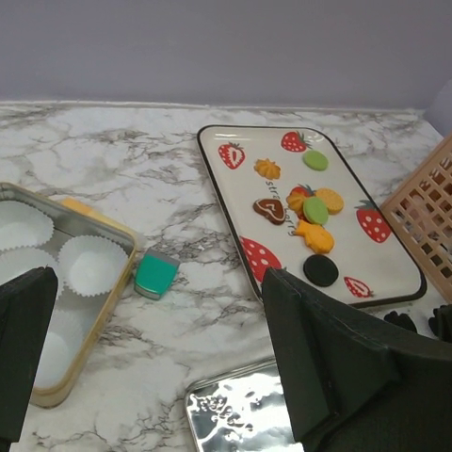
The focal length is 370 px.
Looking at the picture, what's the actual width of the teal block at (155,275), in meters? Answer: approx. 0.043 meters
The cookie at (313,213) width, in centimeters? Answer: approx. 4.5 centimeters
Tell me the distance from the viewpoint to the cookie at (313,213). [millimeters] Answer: approx. 548 millimeters
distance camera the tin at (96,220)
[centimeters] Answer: approx. 42.3 centimeters
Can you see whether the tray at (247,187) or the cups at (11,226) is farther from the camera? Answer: the tray
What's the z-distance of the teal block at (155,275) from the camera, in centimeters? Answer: approx. 42.5 centimeters
